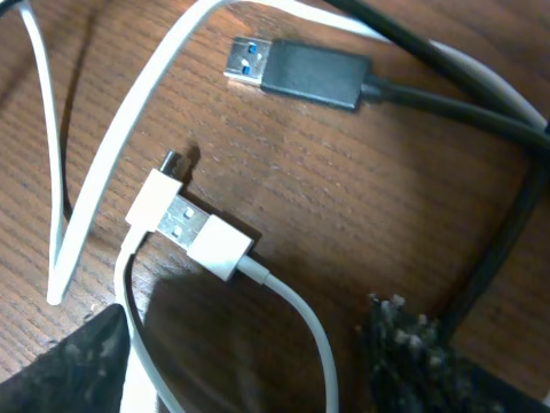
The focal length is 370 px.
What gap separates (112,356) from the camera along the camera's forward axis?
7.7 cm

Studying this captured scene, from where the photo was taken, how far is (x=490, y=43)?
11.0cm

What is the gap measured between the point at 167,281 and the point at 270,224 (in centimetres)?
3.4

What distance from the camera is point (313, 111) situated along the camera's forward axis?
110 mm

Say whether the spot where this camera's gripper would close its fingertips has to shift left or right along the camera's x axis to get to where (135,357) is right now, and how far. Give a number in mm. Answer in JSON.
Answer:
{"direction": "left", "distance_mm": 30}

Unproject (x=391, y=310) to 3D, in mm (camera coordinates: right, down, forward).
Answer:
(29, 26, 96)

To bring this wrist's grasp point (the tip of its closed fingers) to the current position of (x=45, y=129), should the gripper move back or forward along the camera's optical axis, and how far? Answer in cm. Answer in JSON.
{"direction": "forward", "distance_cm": 1.9}

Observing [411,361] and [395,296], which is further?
[395,296]

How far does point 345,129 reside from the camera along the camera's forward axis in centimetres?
10.9

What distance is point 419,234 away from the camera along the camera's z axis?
104mm

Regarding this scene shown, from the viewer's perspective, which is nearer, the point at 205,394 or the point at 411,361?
the point at 411,361

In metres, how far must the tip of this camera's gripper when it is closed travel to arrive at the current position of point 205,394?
0.020

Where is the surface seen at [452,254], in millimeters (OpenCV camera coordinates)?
(46, 13, 103)

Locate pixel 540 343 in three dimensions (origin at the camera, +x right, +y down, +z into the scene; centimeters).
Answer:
(6.6, 3.4, 9.9)

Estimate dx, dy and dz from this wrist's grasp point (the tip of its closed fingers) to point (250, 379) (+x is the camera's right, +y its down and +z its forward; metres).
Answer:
(0.003, 0.012, 0.006)

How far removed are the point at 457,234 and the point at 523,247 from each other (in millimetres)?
16

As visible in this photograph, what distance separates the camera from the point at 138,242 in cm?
10.6

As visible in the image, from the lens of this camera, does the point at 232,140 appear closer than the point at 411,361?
No

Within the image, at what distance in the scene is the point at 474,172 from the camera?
105mm

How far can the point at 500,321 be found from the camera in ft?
0.328

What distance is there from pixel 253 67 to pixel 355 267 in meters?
0.064

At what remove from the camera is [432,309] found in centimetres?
10.1

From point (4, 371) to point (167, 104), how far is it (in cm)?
9.5

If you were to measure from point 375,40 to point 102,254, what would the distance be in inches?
4.04

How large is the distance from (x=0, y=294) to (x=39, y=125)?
0.180 feet
